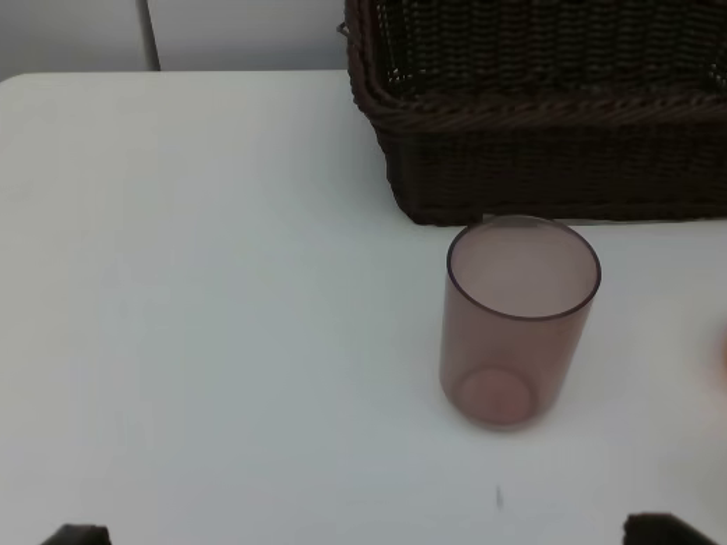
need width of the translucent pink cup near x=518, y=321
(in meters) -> roughly 0.064 meters
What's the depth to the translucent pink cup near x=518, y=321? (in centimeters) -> roughly 36.3 centimeters
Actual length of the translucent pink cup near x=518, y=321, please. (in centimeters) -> roughly 10.6 centimeters
